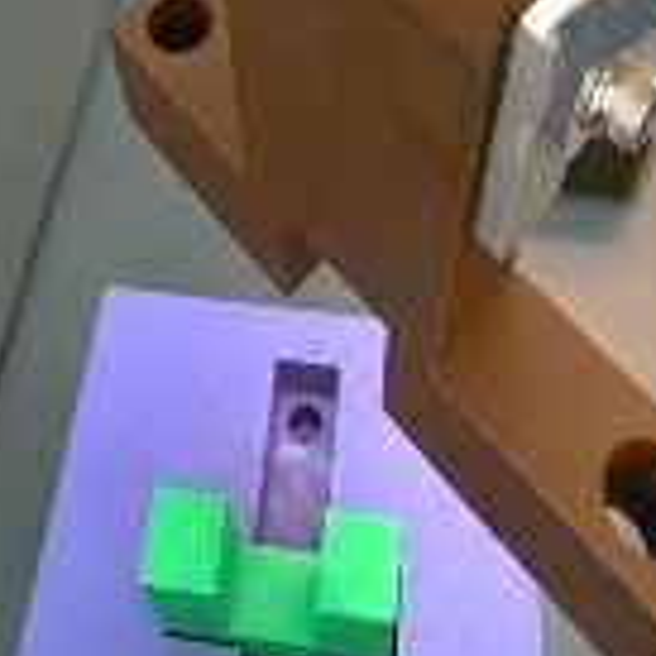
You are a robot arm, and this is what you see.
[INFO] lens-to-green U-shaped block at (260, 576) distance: 13.5 inches.
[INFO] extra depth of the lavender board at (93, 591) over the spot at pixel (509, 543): 6.2 inches.
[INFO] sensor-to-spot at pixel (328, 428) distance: 15.9 inches.
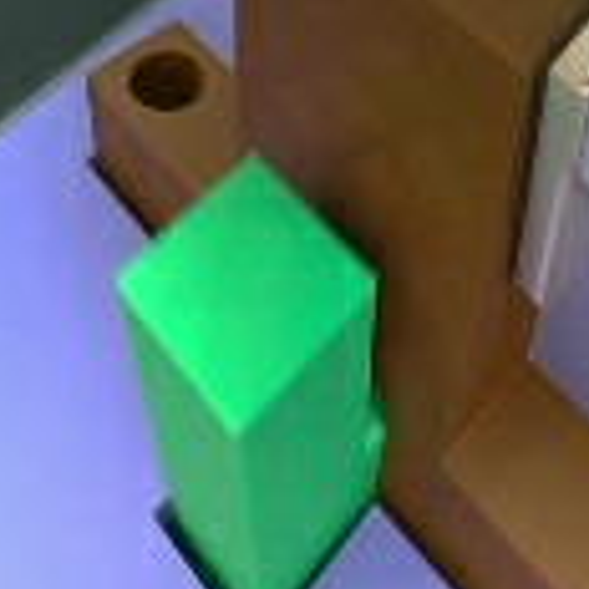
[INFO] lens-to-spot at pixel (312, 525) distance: 6.1 inches.
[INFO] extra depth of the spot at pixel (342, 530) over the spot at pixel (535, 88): 2.7 inches.
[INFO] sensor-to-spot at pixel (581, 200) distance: 4.6 inches.
